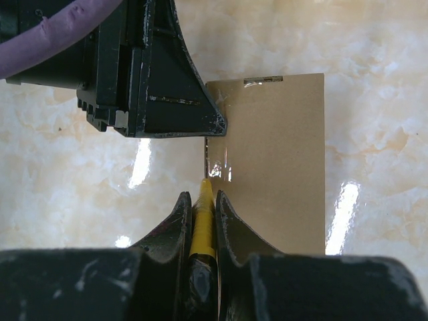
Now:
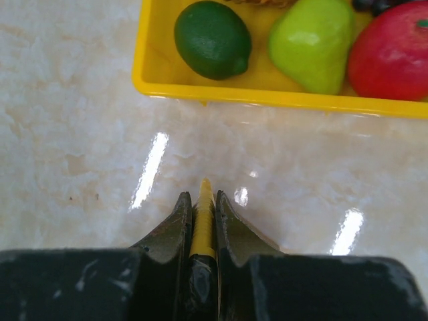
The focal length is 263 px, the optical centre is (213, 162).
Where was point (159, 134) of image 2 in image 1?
hidden
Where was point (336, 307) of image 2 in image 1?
on the gripper
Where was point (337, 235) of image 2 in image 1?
[365, 111]
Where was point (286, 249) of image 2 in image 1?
[310, 137]
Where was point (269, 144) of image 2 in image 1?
[278, 26]
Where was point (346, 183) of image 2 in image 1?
[367, 53]
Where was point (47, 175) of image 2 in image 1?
[31, 108]
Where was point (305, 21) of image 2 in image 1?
out of view
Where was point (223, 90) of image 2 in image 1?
out of view
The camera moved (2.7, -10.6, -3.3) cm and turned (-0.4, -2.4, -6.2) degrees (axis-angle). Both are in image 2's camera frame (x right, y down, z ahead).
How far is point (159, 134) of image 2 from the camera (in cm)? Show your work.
Match in image 1: hidden, so can't triangulate
Depth by eye ≈ 31.0 cm
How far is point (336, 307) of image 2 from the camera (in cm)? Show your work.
Match in image 1: it moves with the camera, so can't triangulate
Depth by eye ≈ 3.7 cm
